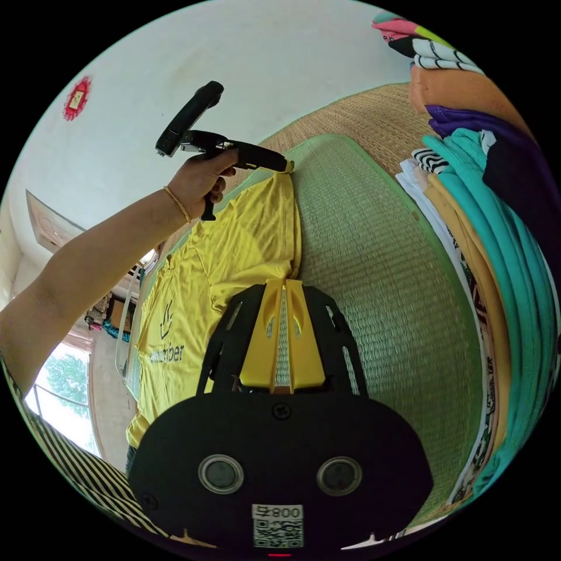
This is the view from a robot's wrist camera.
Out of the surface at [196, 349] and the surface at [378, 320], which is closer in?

surface at [378, 320]

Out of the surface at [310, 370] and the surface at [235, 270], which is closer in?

surface at [310, 370]

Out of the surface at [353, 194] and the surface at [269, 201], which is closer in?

surface at [353, 194]

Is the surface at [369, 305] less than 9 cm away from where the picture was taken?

no

